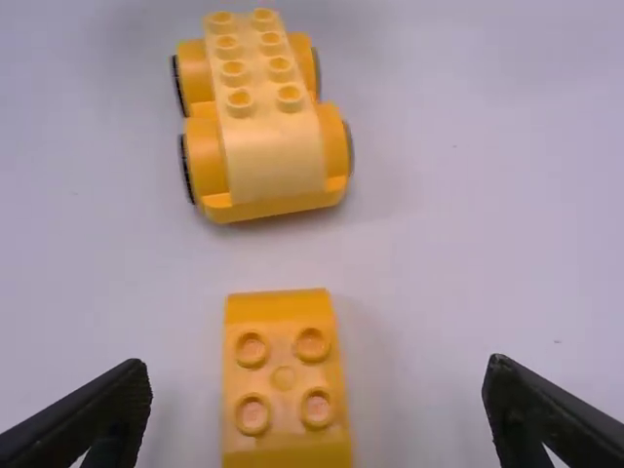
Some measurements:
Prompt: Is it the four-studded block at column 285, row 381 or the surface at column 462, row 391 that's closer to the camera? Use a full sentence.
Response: When the four-studded block at column 285, row 381 and the surface at column 462, row 391 are compared by distance to the camera, the closer is the four-studded block at column 285, row 381.

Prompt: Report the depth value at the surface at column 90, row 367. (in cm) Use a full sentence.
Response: The z-distance from the camera to the surface at column 90, row 367 is 11.8 centimeters.

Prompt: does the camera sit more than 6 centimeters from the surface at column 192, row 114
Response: yep

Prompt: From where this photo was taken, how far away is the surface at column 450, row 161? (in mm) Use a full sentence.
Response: Relative to the camera, the surface at column 450, row 161 sits at a depth of 175 millimeters.

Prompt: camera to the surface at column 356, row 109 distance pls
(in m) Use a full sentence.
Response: The estimated depth of the surface at column 356, row 109 from the camera is 0.189 meters.

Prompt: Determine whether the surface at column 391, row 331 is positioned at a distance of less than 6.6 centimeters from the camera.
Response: nope

